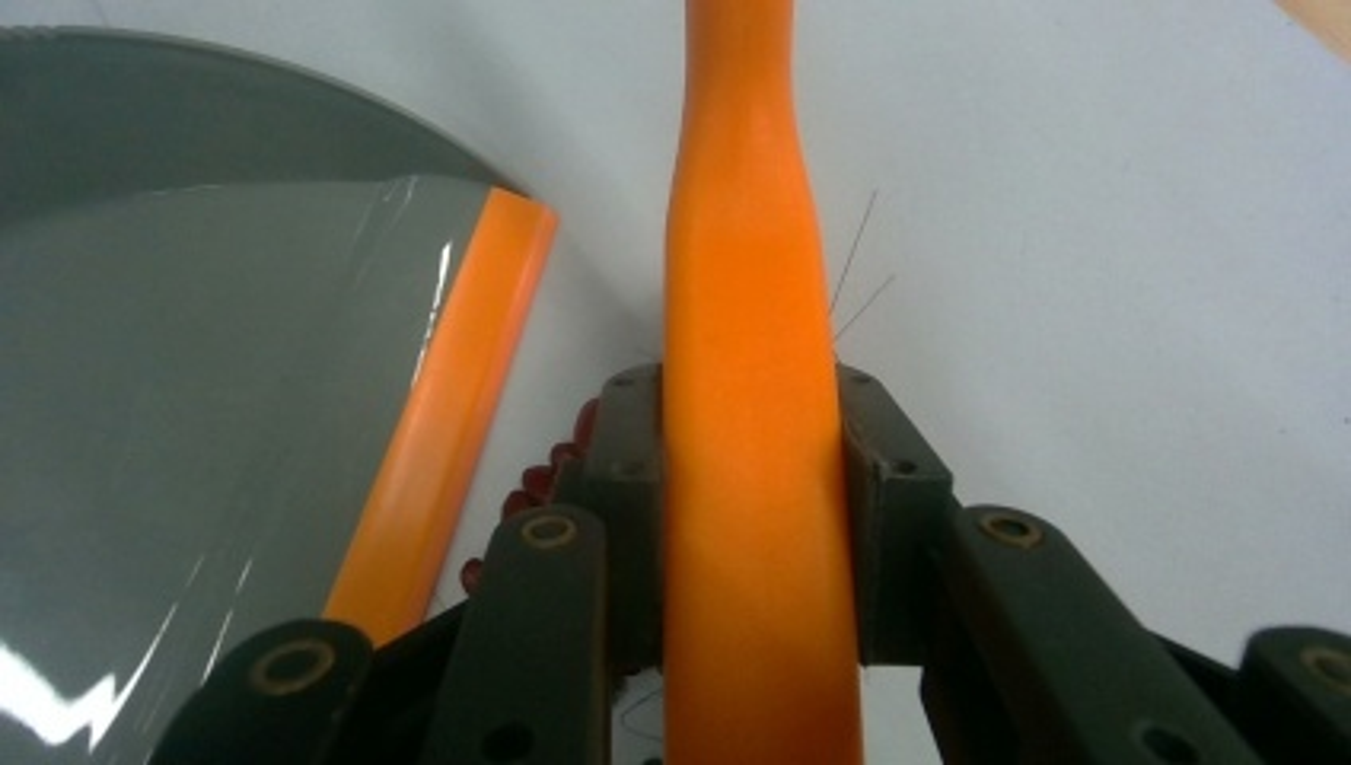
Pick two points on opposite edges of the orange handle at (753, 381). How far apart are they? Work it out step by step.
Real size ≈ 2.2 cm
Edge pixels: (663, 383), (832, 381)
Size in pixels = √((832 − 663)² + (383 − 381)²) = 169 px
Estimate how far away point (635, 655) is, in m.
0.080
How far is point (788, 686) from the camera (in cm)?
7.4
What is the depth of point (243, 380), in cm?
15.1
